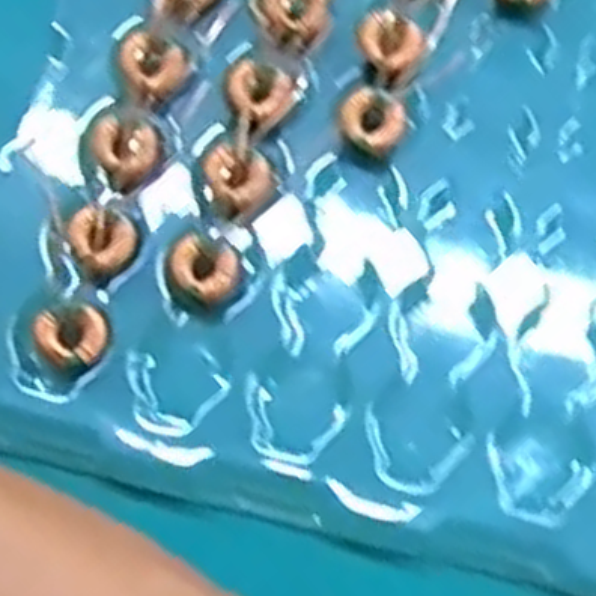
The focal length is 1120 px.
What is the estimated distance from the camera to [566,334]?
0.347m

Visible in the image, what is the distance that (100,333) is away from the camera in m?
0.347

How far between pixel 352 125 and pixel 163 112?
0.202 feet

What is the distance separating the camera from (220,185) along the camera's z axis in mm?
358

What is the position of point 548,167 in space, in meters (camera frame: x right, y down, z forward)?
(0.083, -0.043, 0.368)

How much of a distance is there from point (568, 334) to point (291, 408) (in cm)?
9.0

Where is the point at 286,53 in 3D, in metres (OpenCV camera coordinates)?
(-0.003, -0.081, 0.371)

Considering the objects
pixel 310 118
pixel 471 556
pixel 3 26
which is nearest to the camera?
pixel 471 556

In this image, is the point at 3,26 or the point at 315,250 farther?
the point at 3,26

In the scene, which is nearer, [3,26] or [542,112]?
[542,112]

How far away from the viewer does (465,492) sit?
325 mm

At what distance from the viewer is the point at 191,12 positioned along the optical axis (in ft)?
1.234

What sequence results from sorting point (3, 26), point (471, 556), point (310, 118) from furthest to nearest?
point (3, 26) → point (310, 118) → point (471, 556)

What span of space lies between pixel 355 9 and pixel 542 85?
0.068 meters

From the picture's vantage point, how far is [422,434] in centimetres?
33.5

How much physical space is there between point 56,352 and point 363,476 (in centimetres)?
10.0

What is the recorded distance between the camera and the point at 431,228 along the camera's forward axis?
1.188ft

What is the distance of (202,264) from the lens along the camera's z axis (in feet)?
1.159

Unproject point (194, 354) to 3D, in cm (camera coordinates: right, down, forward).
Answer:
(-3.2, 1.8, 35.1)

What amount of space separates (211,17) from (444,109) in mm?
83

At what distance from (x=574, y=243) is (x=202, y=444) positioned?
0.135 m

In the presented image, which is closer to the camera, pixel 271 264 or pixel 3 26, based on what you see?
pixel 271 264

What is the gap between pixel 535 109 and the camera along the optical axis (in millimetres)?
371
